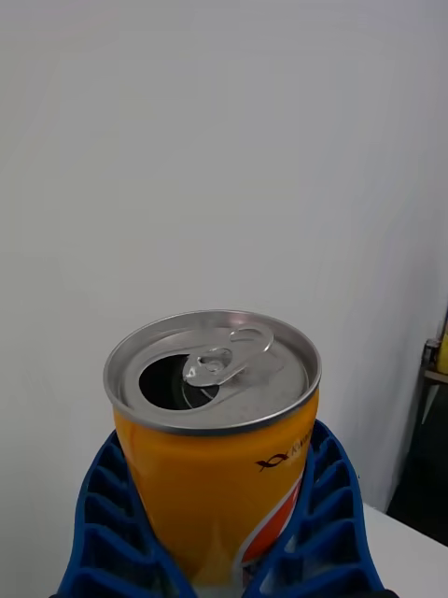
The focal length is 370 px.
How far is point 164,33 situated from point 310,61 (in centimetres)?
18.1

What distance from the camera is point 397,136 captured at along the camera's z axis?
550mm

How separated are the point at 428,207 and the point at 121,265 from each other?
0.751 metres

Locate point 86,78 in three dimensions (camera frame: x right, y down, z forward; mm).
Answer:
(-74, -121, 197)

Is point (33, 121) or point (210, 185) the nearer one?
point (33, 121)

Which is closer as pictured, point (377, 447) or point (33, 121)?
point (33, 121)

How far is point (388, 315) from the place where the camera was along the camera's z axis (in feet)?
2.314

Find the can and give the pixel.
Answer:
[219,448]

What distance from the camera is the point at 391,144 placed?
0.539 meters

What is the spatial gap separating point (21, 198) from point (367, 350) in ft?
1.987

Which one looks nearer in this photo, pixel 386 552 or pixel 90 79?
pixel 90 79

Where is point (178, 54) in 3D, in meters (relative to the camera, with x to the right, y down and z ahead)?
(-0.029, -0.162, 0.239)

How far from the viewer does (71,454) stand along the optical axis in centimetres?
23.8

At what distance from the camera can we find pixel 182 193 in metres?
0.261

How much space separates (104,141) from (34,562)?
0.268 meters

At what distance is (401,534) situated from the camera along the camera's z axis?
60.7 cm

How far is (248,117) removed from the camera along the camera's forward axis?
29.8 cm

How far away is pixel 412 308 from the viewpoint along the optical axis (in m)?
0.821
